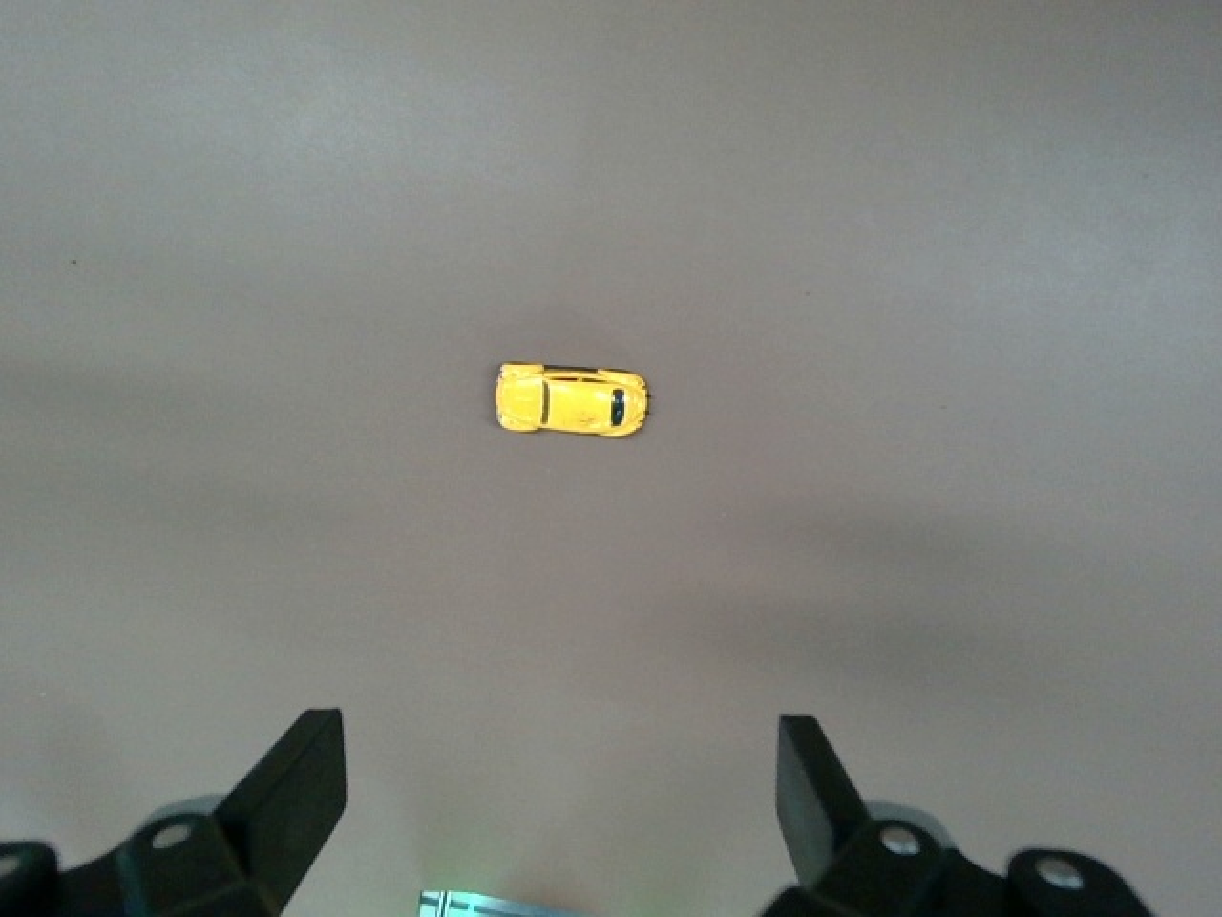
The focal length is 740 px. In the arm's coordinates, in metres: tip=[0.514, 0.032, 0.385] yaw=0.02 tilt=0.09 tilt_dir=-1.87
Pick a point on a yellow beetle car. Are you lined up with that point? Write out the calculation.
Yellow beetle car: at (604, 402)
Going straight down, the gripper lands at: (610, 437)
Gap right in the picture ≈ -0.003 m
Gap up in the picture ≈ 0.029 m
Picture right, in the arm's axes = (cos(yaw), sin(yaw)) = (cos(0.02), sin(0.02)) = (1.000, 0.020)
Picture up, in the arm's axes = (-sin(yaw), cos(yaw)) = (-0.020, 1.000)
Move = gap right × picture right + gap up × picture up = -0.003 × (1.000, 0.020) + 0.029 × (-0.020, 1.000) = (-0.004, 0.029) m
New position = tip + move = (0.514, 0.032) + (-0.004, 0.029) = (0.510, 0.061) m
Distance to move = √((-0.004)² + 0.029²) = 0.029 m
Lined up (within 0.02 m)? 0.029 ≥ 0.02, so no
